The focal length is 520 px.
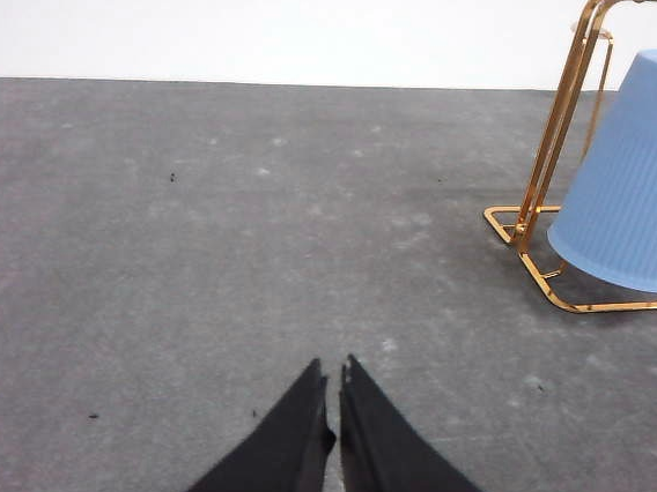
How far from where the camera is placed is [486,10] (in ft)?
2.21

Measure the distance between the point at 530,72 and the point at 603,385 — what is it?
0.56 metres

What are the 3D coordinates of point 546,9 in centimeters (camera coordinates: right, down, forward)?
(28.0, -30.4, 67.9)

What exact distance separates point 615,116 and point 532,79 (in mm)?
505

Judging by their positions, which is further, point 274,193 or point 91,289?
point 274,193

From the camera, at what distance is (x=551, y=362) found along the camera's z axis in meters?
0.29

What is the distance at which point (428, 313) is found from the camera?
31.7 cm

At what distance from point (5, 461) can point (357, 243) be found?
24.2cm

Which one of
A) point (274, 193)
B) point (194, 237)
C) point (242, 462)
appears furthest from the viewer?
point (274, 193)

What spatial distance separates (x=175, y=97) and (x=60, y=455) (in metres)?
0.49

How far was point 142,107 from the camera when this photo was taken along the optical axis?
0.59m

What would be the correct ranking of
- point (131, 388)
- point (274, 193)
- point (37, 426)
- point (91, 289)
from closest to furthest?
1. point (37, 426)
2. point (131, 388)
3. point (91, 289)
4. point (274, 193)

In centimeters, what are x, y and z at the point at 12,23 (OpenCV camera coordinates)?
(-37.8, -26.6, 63.4)

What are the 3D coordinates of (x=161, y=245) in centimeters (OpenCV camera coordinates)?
(-11.5, 0.0, 36.4)

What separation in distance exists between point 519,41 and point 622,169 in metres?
0.50

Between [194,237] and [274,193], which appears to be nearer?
[194,237]

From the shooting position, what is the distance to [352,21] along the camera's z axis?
66.8 centimetres

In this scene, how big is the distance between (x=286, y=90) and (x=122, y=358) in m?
0.48

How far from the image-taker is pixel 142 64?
67.3 cm

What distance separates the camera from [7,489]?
0.21 meters

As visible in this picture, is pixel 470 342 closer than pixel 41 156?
Yes

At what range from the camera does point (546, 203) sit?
0.45 meters

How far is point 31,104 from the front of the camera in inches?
22.89
